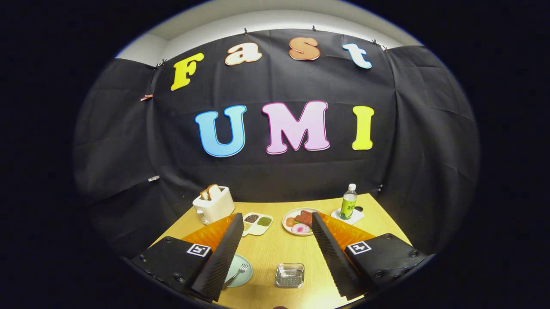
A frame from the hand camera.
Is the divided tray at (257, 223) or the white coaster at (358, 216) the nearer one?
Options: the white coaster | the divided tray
the white coaster

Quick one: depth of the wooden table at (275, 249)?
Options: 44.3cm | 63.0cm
44.3cm

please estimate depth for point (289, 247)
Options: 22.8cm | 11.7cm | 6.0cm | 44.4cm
44.4cm

